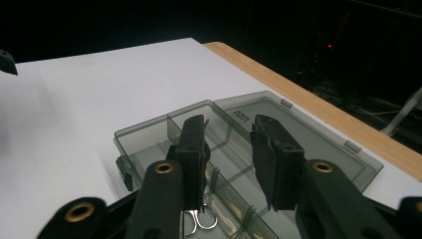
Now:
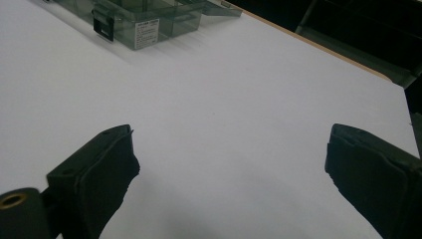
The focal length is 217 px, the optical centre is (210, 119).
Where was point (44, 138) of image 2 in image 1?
out of view
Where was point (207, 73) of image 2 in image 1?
out of view
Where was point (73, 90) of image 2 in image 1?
out of view
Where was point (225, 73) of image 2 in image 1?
out of view
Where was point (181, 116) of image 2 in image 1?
out of view
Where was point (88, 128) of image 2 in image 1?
out of view
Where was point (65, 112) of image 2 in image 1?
out of view
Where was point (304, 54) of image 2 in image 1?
out of view
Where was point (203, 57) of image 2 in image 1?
out of view
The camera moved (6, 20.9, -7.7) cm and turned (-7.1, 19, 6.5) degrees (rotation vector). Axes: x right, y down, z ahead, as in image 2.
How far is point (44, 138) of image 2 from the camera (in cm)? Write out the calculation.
Same point in image 1: out of view, so can't triangulate
Depth by eye ≈ 14.1 cm
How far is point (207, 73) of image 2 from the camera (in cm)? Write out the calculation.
Same point in image 1: out of view, so can't triangulate
Depth by eye ≈ 25.0 cm
